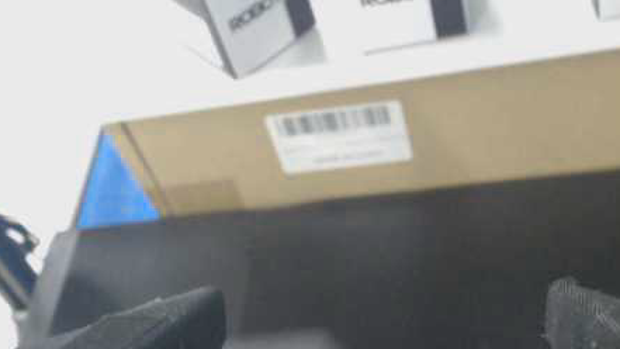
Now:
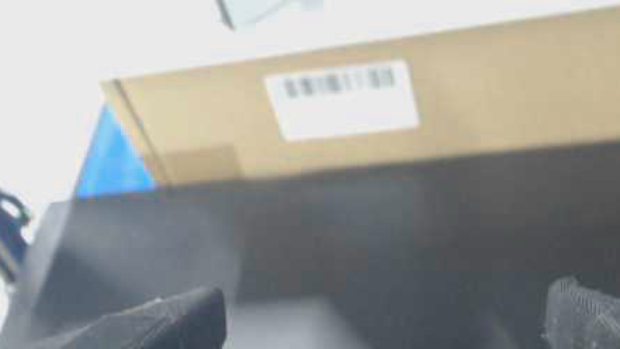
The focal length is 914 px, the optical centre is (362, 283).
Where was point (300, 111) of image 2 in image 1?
[299, 148]
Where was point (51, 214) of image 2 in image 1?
[58, 245]
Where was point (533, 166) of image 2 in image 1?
[523, 198]
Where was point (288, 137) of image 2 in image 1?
[288, 171]
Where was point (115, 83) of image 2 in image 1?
[121, 125]
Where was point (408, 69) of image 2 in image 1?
[403, 109]
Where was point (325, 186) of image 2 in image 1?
[323, 217]
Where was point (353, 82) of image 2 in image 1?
[350, 120]
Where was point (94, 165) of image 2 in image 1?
[97, 191]
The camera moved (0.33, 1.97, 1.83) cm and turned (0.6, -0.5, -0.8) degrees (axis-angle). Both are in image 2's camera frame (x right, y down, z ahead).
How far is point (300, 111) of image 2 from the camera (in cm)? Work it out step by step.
Match in image 1: (299, 148)
Lens distortion: small
With the camera's turn undone = (299, 148) rotated by (-0.6, 0.5, 0.8) degrees = (309, 157)
Shift in y = 157 - 111 = 46 px
Pixels from centre = 157 - 283 = -126 px
Depth = (focal length * move down - pixels from centre * move ahead) / shift = (914 * 1.97 - (-126) * 1.83) / 46 = (1800.58 - (-230.58)) / 46 = 2031.16 / 46 = 44.2 cm
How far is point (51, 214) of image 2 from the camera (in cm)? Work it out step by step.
Match in image 1: (58, 245)
Lens distortion: small
With the camera's turn undone = (58, 245) rotated by (-0.6, 0.5, 0.8) degrees = (67, 251)
Shift in y = 251 - 214 = 37 px
Pixels from centre = 251 - 283 = -32 px
Depth = (focal length * move down - pixels from centre * move ahead) / shift = (914 * 1.97 - (-32) * 1.83) / 37 = (1800.58 - (-58.56)) / 37 = 1859.14 / 37 = 50.2 cm
